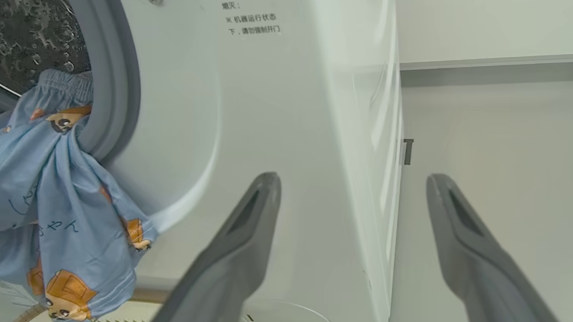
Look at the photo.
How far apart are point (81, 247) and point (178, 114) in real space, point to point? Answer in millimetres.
Approximately 148 mm
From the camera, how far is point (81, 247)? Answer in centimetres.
Approximately 32.8 cm
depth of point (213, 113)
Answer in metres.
Approximately 0.245 m
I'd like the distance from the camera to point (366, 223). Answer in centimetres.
Approximately 31.1 cm
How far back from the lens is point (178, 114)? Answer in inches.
Approximately 10.7 in
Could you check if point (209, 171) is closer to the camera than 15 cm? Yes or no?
No
